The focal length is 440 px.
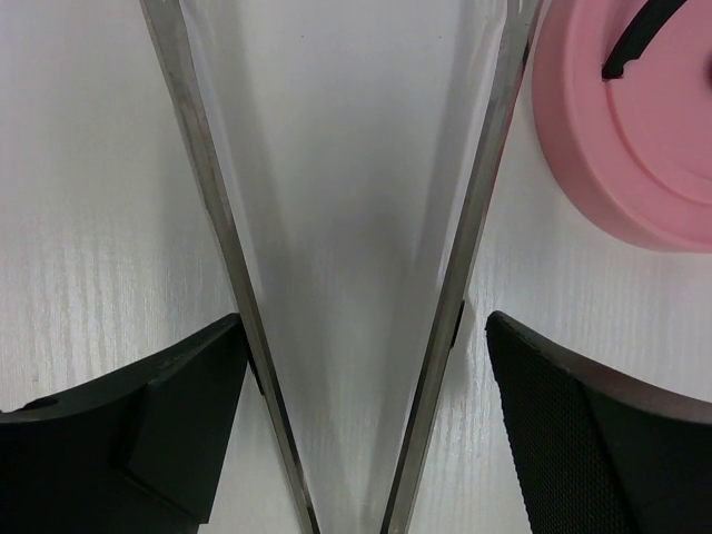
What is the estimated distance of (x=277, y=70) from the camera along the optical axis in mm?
147

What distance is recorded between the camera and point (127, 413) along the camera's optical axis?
0.252 ft

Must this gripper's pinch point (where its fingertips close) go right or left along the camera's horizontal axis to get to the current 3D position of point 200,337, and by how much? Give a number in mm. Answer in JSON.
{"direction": "left", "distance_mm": 45}

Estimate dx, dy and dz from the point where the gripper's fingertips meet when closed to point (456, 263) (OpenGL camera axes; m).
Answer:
(0.034, 0.021, -0.009)

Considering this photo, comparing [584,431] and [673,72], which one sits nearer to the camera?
[584,431]

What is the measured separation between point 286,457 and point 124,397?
0.095m

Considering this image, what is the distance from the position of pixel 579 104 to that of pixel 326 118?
0.273 ft

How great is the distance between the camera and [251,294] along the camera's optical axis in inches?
6.03

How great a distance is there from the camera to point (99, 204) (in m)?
0.146

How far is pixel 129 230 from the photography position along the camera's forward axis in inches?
5.81

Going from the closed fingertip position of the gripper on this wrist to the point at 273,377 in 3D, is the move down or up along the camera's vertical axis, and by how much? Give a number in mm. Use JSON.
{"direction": "down", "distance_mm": 21}

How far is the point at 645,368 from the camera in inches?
6.65

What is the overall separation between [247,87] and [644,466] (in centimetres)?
14.7

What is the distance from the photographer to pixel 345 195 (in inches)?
6.01

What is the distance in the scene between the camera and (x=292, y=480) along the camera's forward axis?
0.527 ft

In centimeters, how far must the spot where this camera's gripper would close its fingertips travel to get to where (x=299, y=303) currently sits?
2.5

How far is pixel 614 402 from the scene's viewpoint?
0.076 metres

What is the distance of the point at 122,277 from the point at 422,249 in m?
0.105

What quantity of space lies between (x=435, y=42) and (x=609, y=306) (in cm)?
11.7

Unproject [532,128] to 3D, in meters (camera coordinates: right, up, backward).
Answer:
(0.061, 0.050, -0.156)

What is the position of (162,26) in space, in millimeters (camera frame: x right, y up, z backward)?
(-66, 80, -143)

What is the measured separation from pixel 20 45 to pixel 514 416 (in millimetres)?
193

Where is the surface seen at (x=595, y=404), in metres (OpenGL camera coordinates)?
(0.043, -0.025, -0.079)

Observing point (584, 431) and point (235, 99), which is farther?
point (235, 99)
